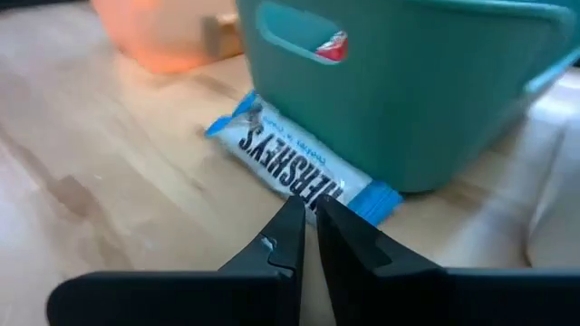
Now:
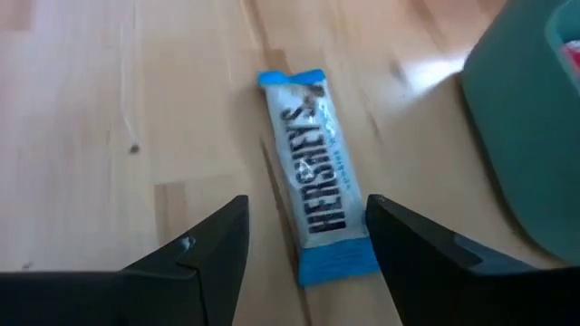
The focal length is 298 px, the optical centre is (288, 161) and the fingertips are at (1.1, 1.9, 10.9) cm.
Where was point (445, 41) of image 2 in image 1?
[240, 93]
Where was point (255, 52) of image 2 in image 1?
[35, 193]
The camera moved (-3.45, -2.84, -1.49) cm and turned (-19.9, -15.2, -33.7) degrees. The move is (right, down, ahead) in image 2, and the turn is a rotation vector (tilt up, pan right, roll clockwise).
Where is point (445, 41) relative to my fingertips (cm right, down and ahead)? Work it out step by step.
Match in image 1: (240, 93)
Lens distortion: small
Corrected for the turn = (240, 93) rotated by (19.9, 15.2, 33.7) degrees = (402, -21)
Disparity in y = -21 - 41 = -62 px
Pixels from centre = -21 - 161 = -182 px
Depth = (focal length × move down - pixels from centre × move ahead) / disparity = (298 × (-2.84) - (-182) × (-1.49)) / (-62) = (-846.32 - 271.18) / (-62) = -1117.5 / (-62) = 18.0 cm
Right of the camera ≈ 9.6 cm
Down from the camera ≈ -7.4 cm
Offset = (right, down, depth) - fingertips = (9.6, -7.4, 18.0) - (1.1, 1.9, 10.9) = (8.5, -9.3, 7.1) cm
Between the fingers? no
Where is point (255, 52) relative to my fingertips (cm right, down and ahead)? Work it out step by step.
Match in image 1: (35, 193)
Lens distortion: small
Corrected for the turn = (35, 193) rotated by (19.9, 15.2, 33.7) degrees = (179, -20)
Disparity in x = 179 - 255 = -76 px
Pixels from centre = 179 - 288 = -109 px
Depth = (focal length × move right - pixels from centre × move ahead) / disparity = (298 × (-3.45) - (-109) × (-1.49)) / (-76) = (-1028.1 - 162.41) / (-76) = -1190.51 / (-76) = 15.7 cm
Right of the camera = (x - centre x) × depth / focal length = (255 - 288) × 15.7 / 298 = -1.7 cm
Down from the camera = (y - centre y) × depth / focal length = (52 - 161) × 15.7 / 298 = -5.7 cm
Offset = (right, down, depth) - fingertips = (-1.7, -5.7, 15.7) - (1.1, 1.9, 10.9) = (-2.8, -7.6, 4.8) cm
Between the fingers? no
